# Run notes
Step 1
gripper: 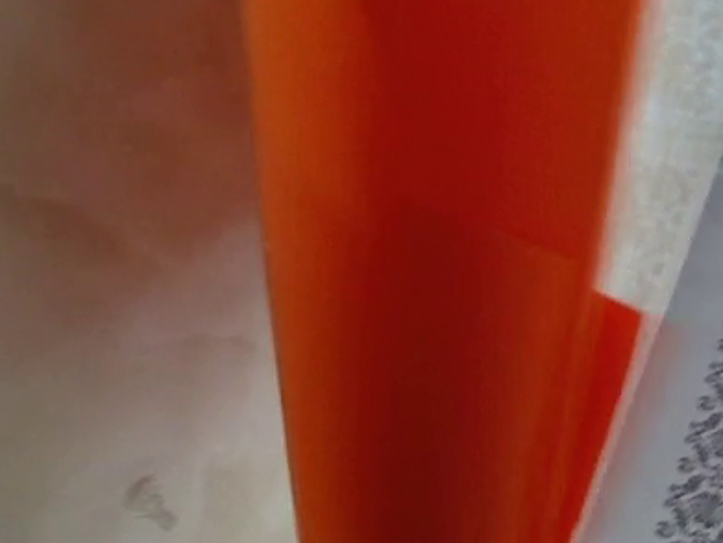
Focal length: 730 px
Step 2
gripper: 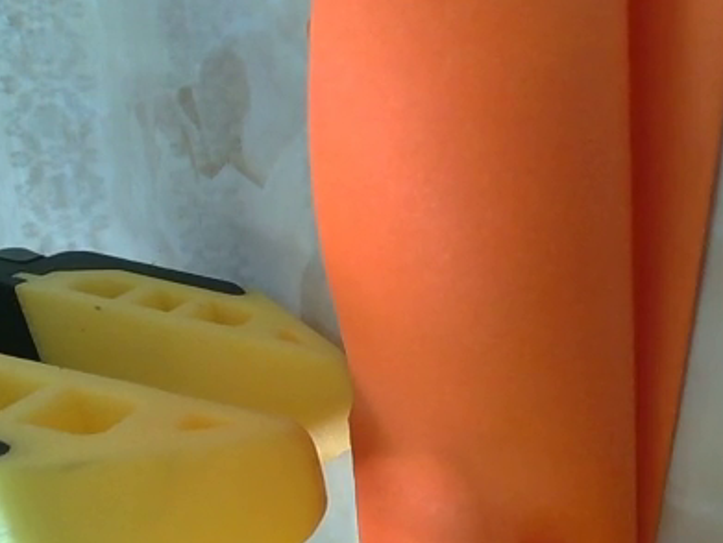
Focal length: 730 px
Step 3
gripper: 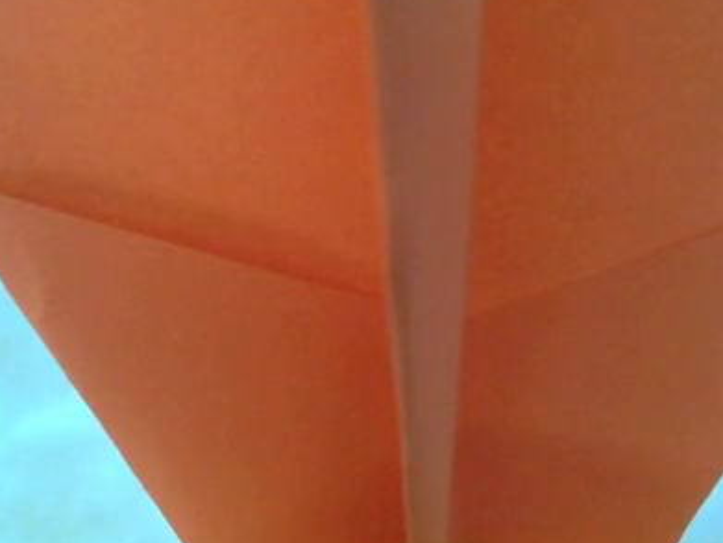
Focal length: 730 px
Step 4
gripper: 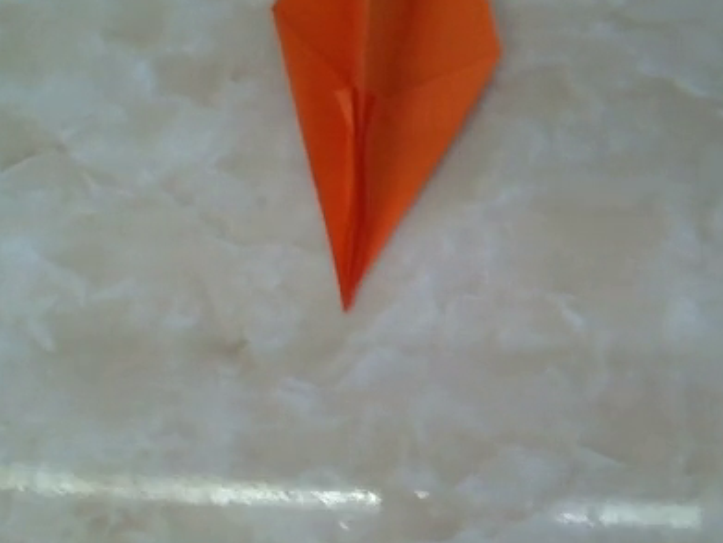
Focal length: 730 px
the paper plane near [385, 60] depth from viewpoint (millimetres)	321
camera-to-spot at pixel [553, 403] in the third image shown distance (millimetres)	76
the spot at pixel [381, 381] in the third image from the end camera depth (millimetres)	97
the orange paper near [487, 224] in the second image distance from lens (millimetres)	78
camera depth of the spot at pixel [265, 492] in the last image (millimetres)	299
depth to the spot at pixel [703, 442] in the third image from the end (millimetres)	68
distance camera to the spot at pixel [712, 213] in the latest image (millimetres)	306
